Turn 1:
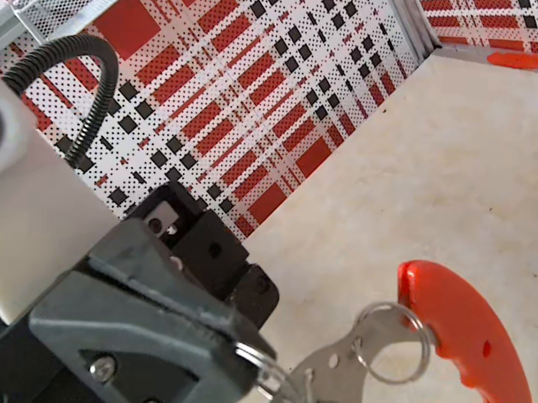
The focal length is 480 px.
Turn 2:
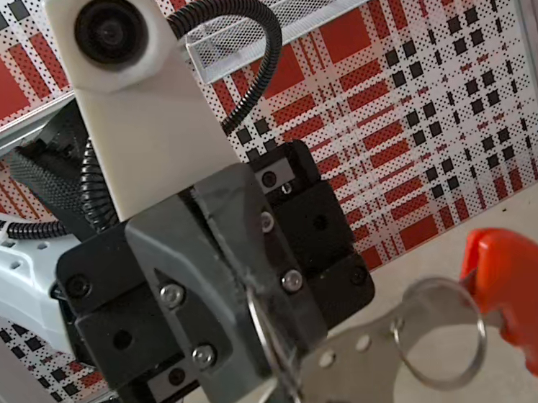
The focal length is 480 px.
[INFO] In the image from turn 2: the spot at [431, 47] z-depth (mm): 733
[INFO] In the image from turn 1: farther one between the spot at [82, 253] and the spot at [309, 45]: spot at [309, 45]
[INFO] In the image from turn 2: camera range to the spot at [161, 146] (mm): 180
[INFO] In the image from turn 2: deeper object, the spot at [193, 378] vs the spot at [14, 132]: spot at [14, 132]
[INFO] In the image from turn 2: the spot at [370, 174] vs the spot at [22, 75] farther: spot at [370, 174]
